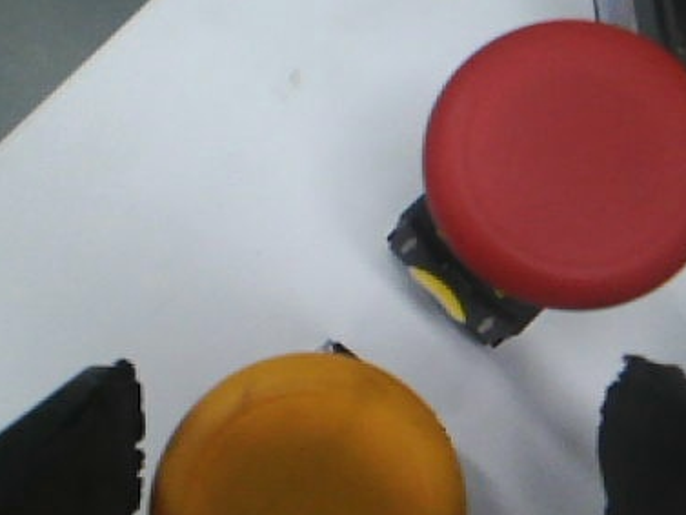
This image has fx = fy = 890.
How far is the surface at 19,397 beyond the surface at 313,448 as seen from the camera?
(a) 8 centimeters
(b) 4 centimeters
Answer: (a) 8 centimeters
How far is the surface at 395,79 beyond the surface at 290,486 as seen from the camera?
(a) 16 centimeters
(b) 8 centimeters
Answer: (b) 8 centimeters
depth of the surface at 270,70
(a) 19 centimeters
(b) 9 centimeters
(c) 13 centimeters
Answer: (a) 19 centimeters
